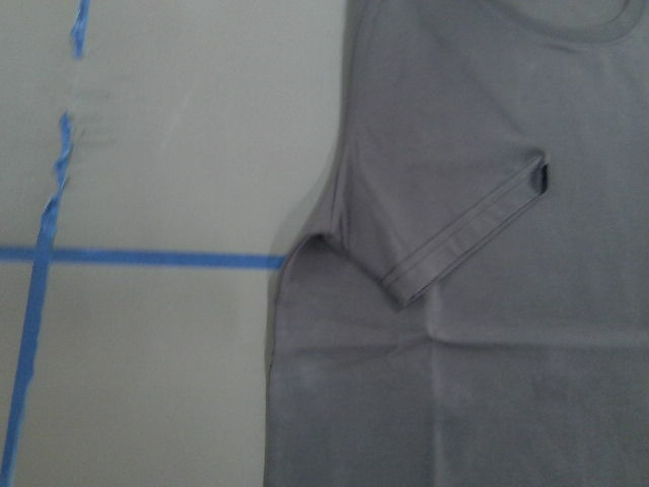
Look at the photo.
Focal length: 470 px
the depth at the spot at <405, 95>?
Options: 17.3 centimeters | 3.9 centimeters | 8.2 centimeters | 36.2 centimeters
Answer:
36.2 centimeters
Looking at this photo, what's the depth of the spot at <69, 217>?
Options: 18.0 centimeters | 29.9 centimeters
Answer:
29.9 centimeters
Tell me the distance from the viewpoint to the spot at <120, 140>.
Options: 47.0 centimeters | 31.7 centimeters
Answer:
31.7 centimeters
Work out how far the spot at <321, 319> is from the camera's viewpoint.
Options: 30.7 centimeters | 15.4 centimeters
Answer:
30.7 centimeters
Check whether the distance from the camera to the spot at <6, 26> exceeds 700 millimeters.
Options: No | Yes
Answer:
No
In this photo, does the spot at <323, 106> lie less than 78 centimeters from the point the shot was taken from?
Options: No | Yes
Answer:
Yes
